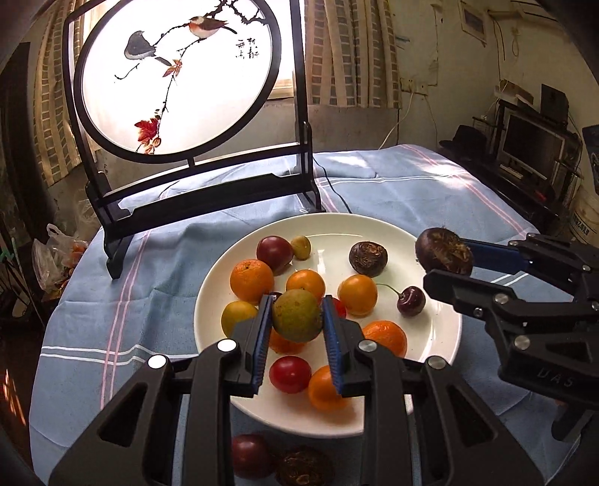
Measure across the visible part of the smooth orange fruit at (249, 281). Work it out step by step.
Physical size ≈ 4.4 cm
Edge pixels: (235, 294), (268, 265)
Apparent size = √((268 − 235)² + (294 − 265)²) = 44 px
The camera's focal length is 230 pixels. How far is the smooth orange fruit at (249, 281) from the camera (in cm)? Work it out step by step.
Distance = focal length × physical size / apparent size = 230 × 4.4 / 44 = 23.0 cm
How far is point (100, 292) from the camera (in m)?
0.247
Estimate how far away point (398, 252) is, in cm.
25.6
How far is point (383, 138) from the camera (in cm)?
101.1
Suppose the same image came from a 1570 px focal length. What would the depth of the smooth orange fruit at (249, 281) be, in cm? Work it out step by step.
Distance = focal length × physical size / apparent size = 1570 × 4.4 / 44 = 157.0 cm
